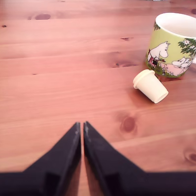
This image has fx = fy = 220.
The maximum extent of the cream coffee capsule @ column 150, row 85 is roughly 0.049 metres.
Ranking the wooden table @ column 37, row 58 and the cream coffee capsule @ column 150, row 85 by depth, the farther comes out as the wooden table.
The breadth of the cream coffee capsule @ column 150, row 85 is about 0.029 metres.
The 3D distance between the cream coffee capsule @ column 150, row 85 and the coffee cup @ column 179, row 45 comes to 0.076 metres.
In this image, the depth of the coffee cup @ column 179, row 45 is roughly 0.328 metres.
